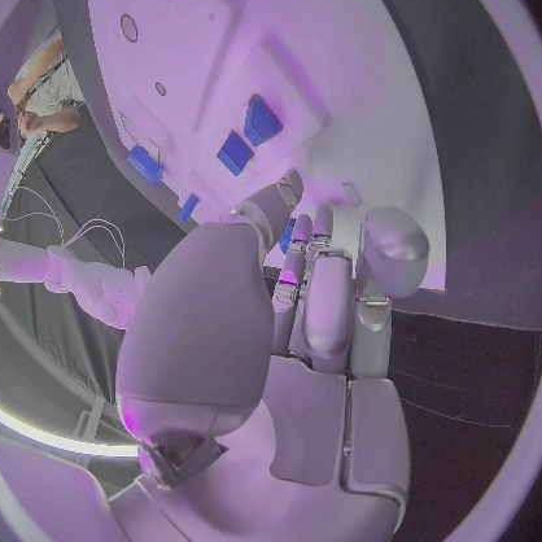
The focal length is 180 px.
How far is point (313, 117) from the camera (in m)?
0.086
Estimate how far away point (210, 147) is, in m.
0.162
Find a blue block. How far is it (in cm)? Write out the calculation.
Pixel: (262, 125)
Opposite edges: (248, 110), (270, 137)
Size in the image = √((270 - 248)² + (137 - 110)²) = 35 px
Actual size ≈ 1.9 cm
Depth = focal length · actual size / size in the image = 180 · 1.9 / 35 = 9.8 cm
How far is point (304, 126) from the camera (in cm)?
9.3
